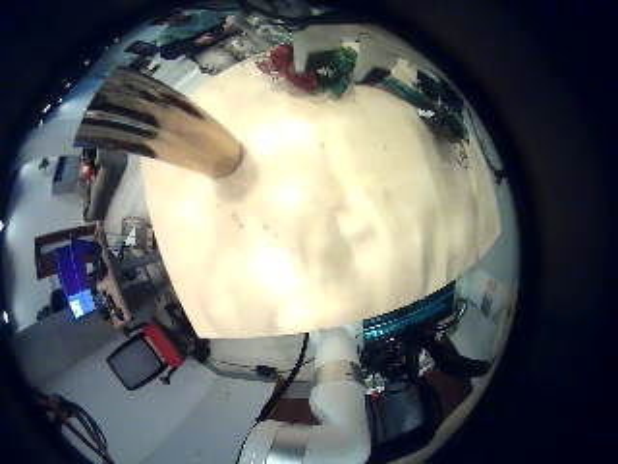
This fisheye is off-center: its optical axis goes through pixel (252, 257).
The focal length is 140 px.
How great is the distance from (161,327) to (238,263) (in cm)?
132.0

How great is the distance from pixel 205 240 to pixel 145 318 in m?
2.172

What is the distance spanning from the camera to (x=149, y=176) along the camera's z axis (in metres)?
0.384

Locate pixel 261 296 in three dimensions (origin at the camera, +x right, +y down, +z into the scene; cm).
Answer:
(1.4, 9.0, 32.2)

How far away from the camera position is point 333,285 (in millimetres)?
259

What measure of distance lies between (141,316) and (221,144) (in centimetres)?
235.2

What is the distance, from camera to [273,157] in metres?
0.246

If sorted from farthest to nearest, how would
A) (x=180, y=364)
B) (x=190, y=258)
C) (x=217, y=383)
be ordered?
(x=217, y=383) → (x=180, y=364) → (x=190, y=258)

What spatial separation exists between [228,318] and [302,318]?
19.4 centimetres

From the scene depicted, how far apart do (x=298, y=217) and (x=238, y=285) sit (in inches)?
7.92

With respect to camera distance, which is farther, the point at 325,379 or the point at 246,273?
the point at 246,273

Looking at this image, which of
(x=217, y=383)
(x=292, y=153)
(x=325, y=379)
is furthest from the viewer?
(x=217, y=383)

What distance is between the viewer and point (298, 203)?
0.825 feet

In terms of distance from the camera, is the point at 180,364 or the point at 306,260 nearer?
the point at 306,260

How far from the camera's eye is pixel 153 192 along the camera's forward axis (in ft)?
1.271

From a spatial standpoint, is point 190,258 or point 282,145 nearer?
point 282,145

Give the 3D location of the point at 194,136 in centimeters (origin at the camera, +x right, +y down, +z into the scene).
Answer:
(-8.6, -17.1, 15.5)

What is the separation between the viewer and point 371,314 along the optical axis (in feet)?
0.777

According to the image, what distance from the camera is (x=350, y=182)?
0.208 meters

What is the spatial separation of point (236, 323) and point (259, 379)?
1671mm

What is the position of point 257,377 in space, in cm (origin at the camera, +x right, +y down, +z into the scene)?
(2.9, 144.9, 141.6)

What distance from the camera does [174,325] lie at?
5.341 ft

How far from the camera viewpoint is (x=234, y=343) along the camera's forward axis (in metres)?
1.407
